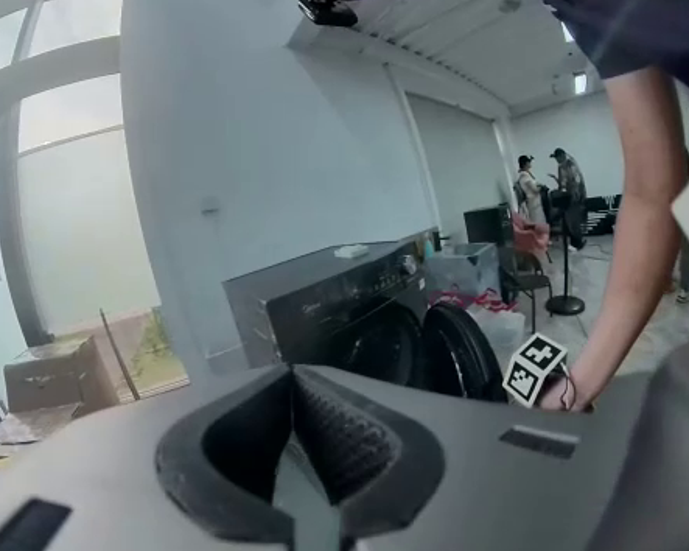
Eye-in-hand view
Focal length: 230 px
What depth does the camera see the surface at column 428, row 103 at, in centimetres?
about 266.4 cm
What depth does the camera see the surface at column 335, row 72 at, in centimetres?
about 156.7 cm
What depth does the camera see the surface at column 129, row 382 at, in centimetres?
about 91.4 cm
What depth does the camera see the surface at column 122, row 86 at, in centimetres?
about 67.3 cm
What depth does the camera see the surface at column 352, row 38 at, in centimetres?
about 154.0 cm
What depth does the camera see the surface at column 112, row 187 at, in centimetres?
about 95.9 cm
